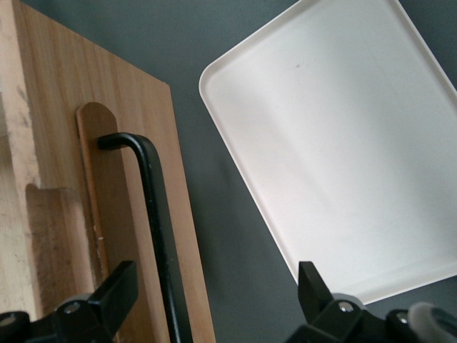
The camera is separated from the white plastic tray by 35.3 cm.
